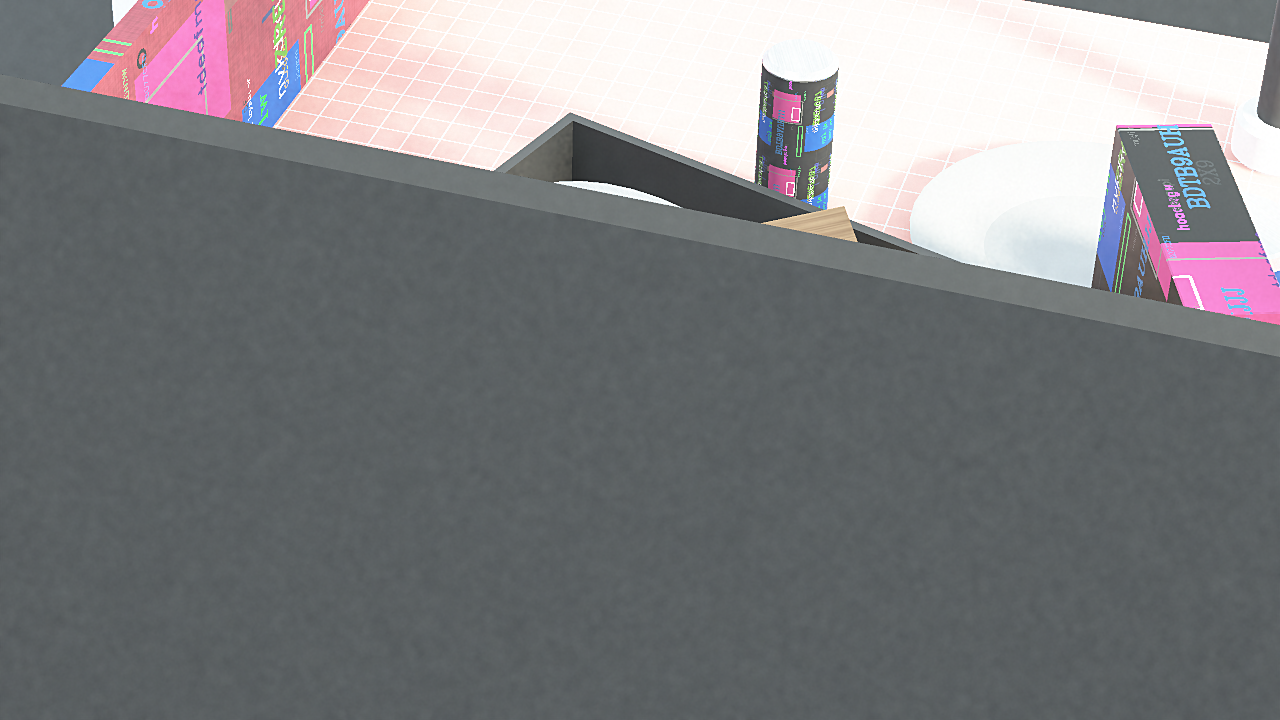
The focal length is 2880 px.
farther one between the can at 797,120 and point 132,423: The can at 797,120
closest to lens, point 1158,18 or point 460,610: Point 460,610
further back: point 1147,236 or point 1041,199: Point 1041,199
